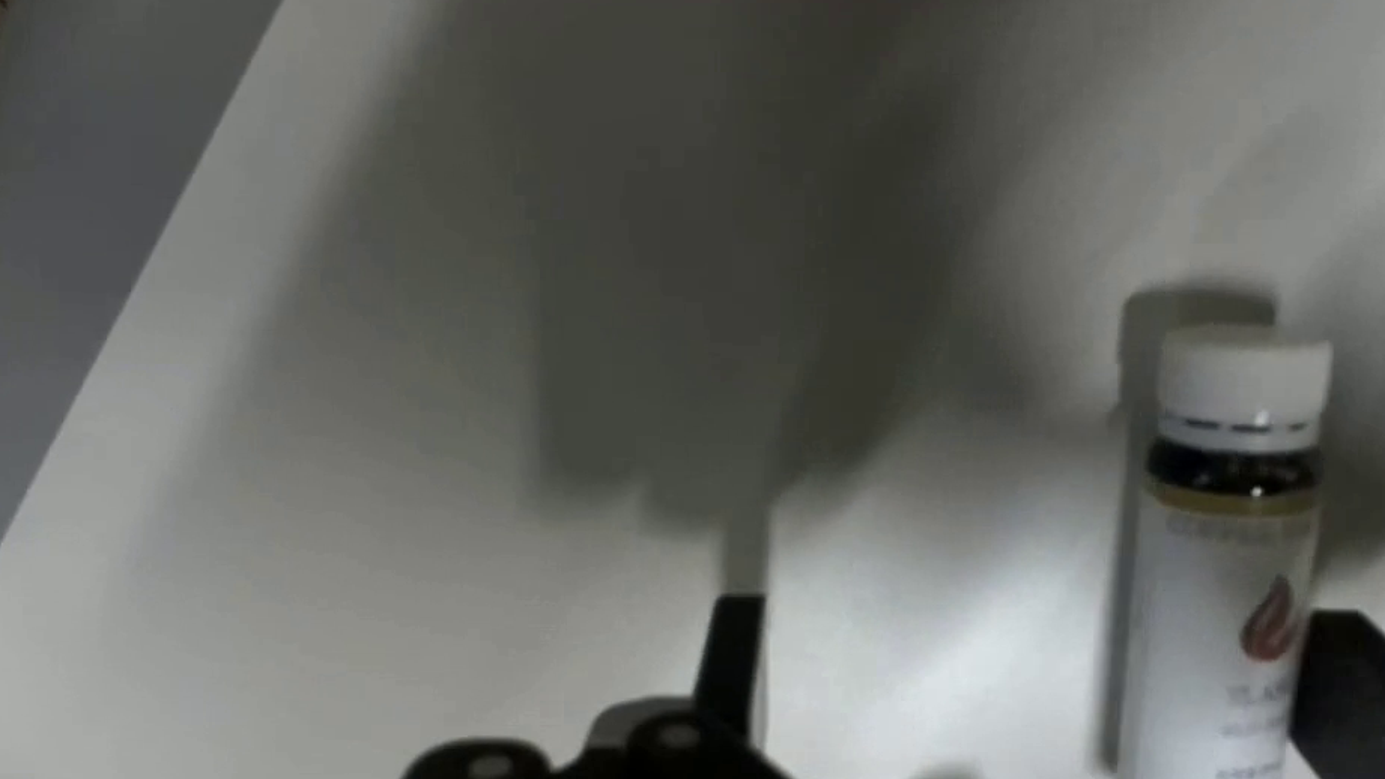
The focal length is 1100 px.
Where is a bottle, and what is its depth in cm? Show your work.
Position in the image: (1226, 518)
Edges: (1133, 589), (1310, 604)
Size in the image = sqrt((1310 - 1133)**2 + (604 - 589)**2) = 178 px
Physical size ~ 2.4 cm
Distance from the camera = focal length * physical size / size in the image = 1100 * 2.4 / 178 = 14.8 cm
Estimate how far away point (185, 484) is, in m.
0.165
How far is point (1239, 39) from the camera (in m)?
0.149
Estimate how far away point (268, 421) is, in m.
0.162
